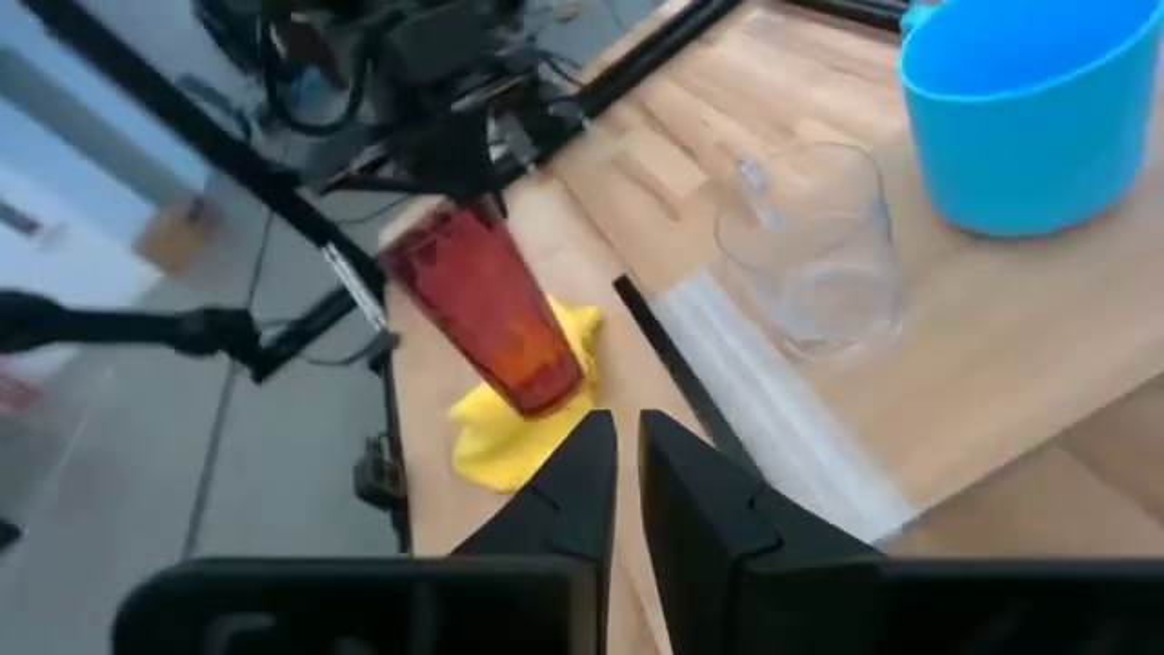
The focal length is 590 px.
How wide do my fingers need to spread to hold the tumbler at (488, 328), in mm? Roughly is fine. That'd be about 73 mm.
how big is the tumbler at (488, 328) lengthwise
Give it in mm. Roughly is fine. Maybe 167 mm.
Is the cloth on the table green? No, it's yellow.
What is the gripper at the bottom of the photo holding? The gripper at the bottom doesn't appear to be holding anything.
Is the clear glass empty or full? The clear glass looks empty.
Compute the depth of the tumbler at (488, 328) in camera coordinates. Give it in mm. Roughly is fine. It's 408 mm away.
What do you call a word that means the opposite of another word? A word that means the opposite of another is called an antonym.
